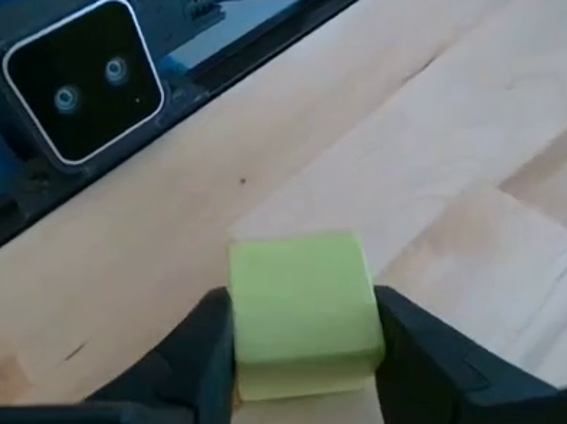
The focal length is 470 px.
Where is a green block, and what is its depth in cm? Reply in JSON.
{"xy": [304, 315], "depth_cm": 9.5}
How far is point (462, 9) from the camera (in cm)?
19.5
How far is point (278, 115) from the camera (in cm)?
17.1
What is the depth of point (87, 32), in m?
0.139
